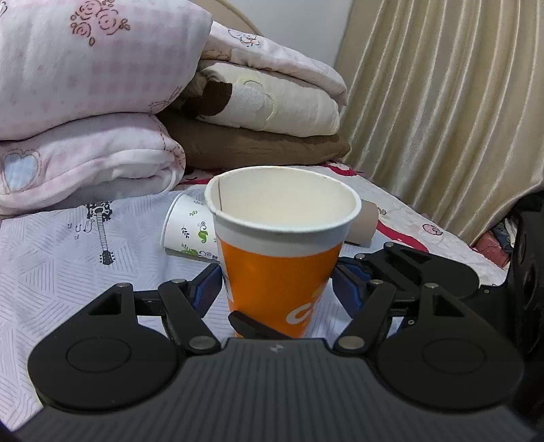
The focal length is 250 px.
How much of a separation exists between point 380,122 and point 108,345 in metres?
1.311

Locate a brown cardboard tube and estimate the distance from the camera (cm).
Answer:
(366, 223), 38.1 cm

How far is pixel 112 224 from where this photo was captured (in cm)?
28.1

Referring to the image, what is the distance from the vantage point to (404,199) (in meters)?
1.018

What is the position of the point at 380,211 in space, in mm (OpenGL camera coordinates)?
(301, -2, -678)

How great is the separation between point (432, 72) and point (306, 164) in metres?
0.782

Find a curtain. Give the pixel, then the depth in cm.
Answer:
(442, 102), 83.5 cm

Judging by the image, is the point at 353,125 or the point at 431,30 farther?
the point at 353,125

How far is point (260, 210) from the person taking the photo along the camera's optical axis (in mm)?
160

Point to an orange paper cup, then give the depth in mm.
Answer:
(279,269), 113 mm

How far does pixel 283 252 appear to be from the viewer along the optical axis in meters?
0.108

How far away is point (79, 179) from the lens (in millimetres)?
256

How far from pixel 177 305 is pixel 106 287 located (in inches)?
7.31

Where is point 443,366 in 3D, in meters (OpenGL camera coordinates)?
(0.042, -0.039, -0.043)

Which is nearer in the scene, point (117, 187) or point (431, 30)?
point (117, 187)

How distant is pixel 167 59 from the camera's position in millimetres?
282

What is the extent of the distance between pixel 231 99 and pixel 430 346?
520mm

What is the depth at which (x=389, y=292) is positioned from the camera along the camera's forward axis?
0.088m

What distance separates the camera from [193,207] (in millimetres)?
268
